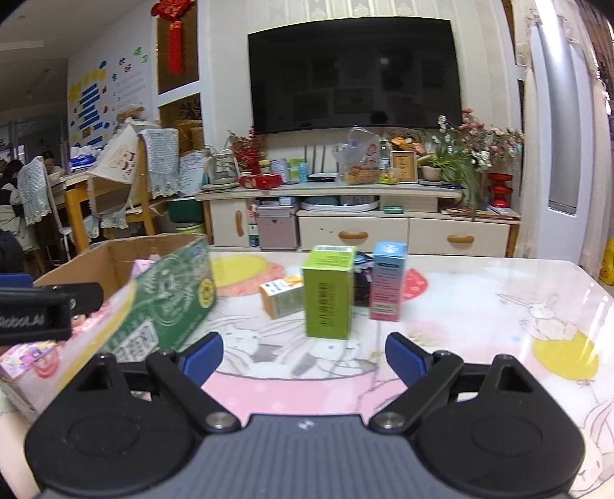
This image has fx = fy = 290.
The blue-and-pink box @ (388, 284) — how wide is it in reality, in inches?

About 1.4 inches.

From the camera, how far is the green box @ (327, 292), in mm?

The depth is 281 millimeters.

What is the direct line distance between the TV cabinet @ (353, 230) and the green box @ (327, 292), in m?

approx 1.072 meters

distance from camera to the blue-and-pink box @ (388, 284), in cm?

The camera is 30.3 centimeters from the blue-and-pink box @ (388, 284).

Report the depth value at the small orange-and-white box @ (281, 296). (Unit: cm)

Close to 34.0 centimeters.

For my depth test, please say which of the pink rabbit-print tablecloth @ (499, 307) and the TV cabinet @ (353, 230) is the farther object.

The TV cabinet is deeper.

